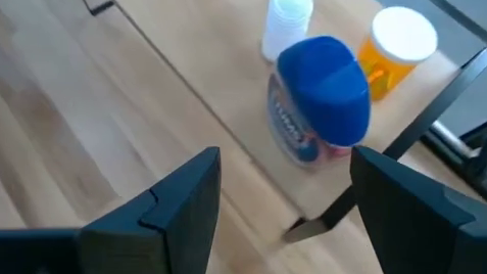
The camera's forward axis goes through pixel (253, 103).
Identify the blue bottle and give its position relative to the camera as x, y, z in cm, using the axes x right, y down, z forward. (3.0, -0.5, 17.2)
